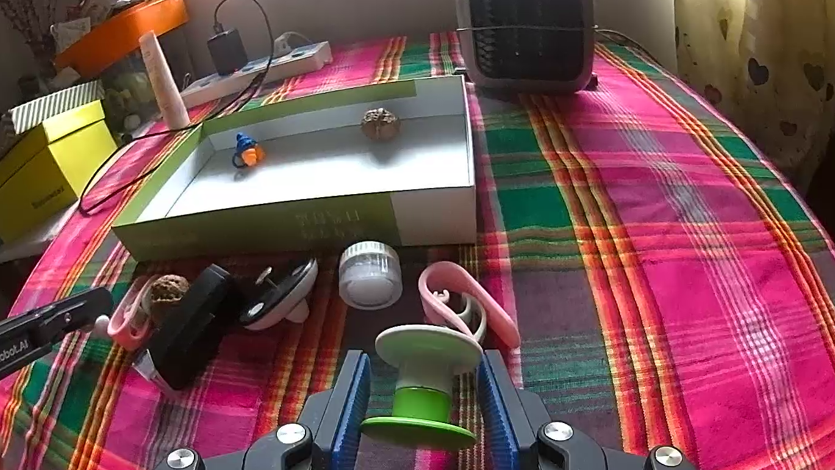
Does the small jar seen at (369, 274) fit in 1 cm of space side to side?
no
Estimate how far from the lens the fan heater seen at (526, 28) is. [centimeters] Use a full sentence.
In this image, the depth of the fan heater seen at (526, 28) is roughly 25 cm.
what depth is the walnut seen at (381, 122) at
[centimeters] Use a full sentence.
The distance from the camera to the walnut seen at (381, 122) is 25 cm.
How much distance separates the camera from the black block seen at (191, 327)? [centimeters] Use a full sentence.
From where the picture was taken, the black block seen at (191, 327) is about 15 cm away.
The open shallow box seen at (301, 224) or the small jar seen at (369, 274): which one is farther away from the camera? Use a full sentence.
Of the open shallow box seen at (301, 224) and the small jar seen at (369, 274), the one sitting further away is the open shallow box.
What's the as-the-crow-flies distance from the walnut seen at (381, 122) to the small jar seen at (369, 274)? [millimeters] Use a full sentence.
A straight line from the walnut seen at (381, 122) to the small jar seen at (369, 274) would be 143 mm long.
